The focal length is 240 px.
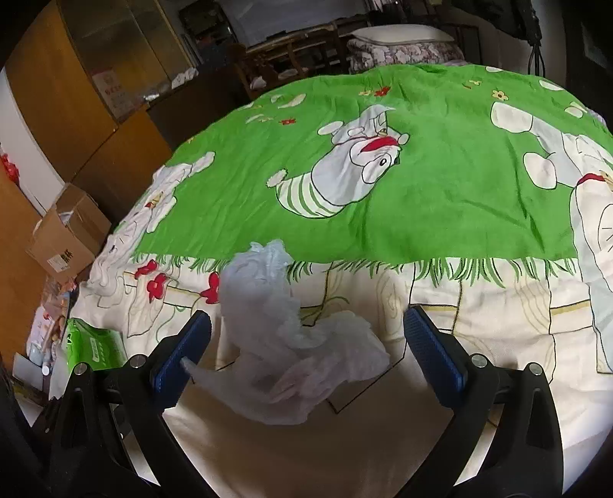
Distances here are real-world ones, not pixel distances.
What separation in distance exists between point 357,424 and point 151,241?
9.91 inches

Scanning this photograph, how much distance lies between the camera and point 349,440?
0.235 ft

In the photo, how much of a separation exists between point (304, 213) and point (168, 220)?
166mm

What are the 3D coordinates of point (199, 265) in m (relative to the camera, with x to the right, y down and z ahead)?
(-0.083, 0.016, 0.168)

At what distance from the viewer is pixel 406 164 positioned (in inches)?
6.00

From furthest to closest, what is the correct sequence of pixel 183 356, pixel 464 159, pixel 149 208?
pixel 149 208 > pixel 464 159 > pixel 183 356

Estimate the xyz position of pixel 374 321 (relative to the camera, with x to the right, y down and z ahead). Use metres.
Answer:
(0.031, 0.035, 0.101)

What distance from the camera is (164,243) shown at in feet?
0.673

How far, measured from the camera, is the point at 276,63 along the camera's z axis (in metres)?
1.291

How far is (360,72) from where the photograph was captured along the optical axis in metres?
1.252

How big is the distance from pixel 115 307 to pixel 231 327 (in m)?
0.176

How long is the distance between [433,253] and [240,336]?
4.03 inches

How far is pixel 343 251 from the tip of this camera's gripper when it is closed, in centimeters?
3.8

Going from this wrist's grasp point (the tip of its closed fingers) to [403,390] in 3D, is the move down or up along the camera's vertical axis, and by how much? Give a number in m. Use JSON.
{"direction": "down", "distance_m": 0.024}

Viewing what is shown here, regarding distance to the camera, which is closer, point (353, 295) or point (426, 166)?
point (353, 295)

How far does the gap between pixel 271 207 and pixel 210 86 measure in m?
1.352

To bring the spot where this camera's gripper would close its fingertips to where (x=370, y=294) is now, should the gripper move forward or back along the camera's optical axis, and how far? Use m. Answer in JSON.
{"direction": "back", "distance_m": 0.019}

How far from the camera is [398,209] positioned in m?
0.134

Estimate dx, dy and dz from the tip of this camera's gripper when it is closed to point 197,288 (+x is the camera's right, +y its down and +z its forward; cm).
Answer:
(-8.1, -0.5, 2.6)

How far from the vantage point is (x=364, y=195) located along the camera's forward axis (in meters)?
0.153

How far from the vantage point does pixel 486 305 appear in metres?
0.084

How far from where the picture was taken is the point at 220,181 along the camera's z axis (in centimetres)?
23.9

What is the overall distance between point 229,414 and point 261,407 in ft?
0.106

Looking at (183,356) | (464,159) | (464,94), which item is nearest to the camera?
(183,356)

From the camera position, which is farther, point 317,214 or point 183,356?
point 317,214

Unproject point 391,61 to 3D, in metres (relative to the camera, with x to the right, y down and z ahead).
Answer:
(0.518, -1.129, 1.056)

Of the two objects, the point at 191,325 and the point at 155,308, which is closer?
the point at 191,325
